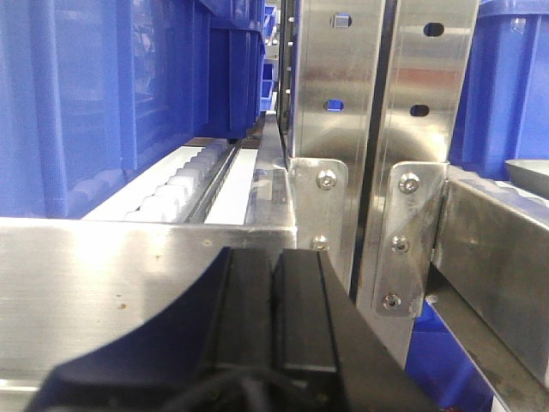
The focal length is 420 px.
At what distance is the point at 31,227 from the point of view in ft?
0.602

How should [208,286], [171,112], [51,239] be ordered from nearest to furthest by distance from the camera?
[208,286]
[51,239]
[171,112]

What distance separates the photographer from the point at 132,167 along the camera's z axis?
30.7 centimetres

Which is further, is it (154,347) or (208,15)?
(208,15)

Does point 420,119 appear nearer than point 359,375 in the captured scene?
No

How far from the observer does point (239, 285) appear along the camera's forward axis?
9.3 cm

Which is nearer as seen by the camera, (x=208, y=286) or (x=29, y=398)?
(x=208, y=286)

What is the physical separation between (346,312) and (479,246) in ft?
0.763

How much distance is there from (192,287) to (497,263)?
0.258 meters

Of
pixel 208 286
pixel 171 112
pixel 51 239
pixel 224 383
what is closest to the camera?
pixel 224 383

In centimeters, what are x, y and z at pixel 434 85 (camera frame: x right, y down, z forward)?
(10.9, -6.5, 27.3)

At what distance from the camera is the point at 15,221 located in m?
0.182

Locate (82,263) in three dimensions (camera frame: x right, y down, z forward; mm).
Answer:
(-79, 33, 185)

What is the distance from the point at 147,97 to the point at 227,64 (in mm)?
385

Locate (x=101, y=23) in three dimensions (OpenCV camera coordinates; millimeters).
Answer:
(-95, -95, 248)

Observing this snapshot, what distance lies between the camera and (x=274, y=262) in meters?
0.116

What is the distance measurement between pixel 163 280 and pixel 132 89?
0.160m

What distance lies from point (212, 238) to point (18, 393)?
0.132 metres

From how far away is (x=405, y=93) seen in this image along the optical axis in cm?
26.3

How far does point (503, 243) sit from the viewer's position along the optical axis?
0.272 m

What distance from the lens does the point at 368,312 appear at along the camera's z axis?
13.90 inches

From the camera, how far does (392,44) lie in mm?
264

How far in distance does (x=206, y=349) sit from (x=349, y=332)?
28 millimetres
